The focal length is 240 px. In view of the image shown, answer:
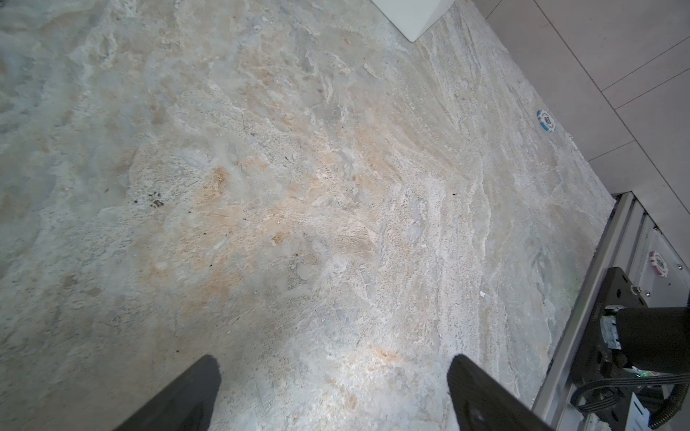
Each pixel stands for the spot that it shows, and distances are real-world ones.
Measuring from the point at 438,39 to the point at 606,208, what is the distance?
38.5cm

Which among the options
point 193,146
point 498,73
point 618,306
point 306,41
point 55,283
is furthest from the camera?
point 498,73

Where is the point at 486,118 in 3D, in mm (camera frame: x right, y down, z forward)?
(211, -139, 340)

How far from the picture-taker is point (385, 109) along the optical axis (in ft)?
0.87

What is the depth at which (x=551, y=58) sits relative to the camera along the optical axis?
1.360ft

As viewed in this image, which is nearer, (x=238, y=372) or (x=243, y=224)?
(x=238, y=372)

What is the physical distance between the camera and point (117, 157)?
0.16m

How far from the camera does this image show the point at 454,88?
0.33m

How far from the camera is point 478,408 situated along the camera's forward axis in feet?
0.25

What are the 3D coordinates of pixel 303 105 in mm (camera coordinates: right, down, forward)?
(-32, -104, 227)

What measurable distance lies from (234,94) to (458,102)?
0.922 feet

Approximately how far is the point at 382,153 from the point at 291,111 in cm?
9.5

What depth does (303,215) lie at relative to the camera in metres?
0.20

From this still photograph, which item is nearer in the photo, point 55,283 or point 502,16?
point 55,283

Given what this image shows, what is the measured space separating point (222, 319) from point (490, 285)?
0.818 feet

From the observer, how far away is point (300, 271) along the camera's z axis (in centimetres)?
18.1

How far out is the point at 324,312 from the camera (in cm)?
17.9

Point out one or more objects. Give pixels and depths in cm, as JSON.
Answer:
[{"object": "counter", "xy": [261, 187], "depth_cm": 19.0}]
